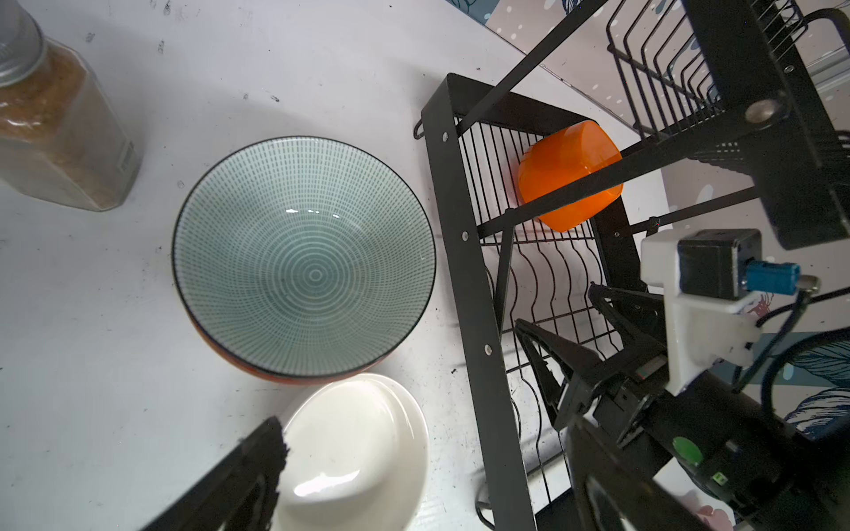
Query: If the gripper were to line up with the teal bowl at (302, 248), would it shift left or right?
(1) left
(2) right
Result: (1)
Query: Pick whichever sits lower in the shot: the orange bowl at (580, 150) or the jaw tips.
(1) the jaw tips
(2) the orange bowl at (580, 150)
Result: (1)
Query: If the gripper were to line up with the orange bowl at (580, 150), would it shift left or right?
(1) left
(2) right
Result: (2)
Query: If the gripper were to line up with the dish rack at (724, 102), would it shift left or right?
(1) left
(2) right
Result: (2)
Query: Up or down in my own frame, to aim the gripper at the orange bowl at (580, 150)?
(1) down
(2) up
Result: (2)
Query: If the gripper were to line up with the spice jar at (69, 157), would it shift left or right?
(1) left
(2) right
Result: (1)
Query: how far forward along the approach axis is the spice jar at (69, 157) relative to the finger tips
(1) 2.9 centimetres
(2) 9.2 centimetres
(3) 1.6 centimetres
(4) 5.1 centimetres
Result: (2)
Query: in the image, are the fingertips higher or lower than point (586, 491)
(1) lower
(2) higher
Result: (2)
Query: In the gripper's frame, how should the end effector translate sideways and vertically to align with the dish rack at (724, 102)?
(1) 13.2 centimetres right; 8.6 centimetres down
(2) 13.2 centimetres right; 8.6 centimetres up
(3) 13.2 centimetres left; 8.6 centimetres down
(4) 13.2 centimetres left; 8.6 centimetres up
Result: (2)
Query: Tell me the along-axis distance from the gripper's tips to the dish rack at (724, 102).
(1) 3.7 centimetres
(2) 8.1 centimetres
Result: (2)
